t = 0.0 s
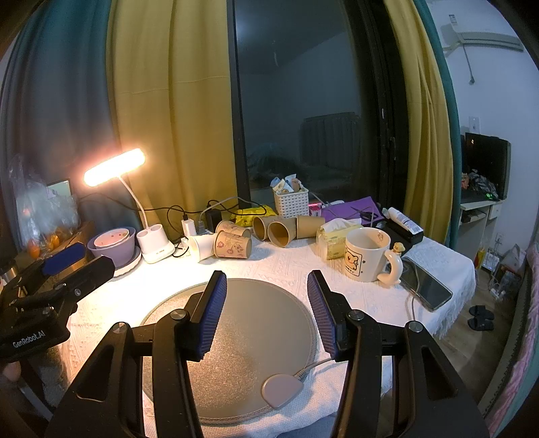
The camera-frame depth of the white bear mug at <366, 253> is 358 mm.
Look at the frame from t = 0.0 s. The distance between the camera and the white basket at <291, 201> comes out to 641 mm.
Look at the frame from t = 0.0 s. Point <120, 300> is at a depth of 371 mm.
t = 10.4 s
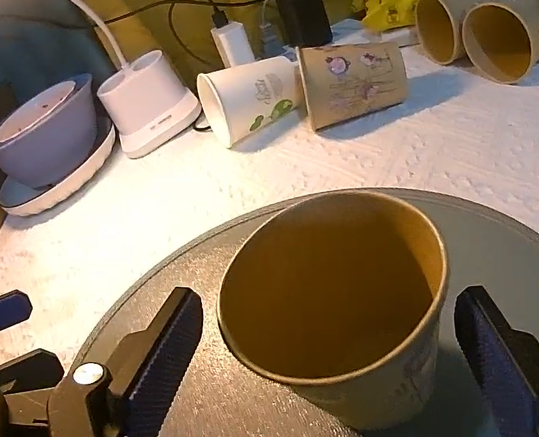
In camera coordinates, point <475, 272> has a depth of 191 mm.
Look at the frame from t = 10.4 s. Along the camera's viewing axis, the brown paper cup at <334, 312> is 164 mm out.
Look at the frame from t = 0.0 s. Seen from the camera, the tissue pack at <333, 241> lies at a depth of 466 mm.
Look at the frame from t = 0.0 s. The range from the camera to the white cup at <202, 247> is 517 mm.
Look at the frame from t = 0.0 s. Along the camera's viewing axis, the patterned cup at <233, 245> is 508 mm out.
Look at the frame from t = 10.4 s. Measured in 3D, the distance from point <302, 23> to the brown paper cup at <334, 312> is 340 mm.
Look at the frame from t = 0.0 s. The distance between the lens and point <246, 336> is 295 mm.
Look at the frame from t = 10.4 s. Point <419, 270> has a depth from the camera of 136 mm.
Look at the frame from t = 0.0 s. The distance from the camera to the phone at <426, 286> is 310 mm.
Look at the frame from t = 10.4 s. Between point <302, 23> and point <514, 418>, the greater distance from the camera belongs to point <302, 23>.
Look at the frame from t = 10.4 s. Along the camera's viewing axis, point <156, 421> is 86 mm out.
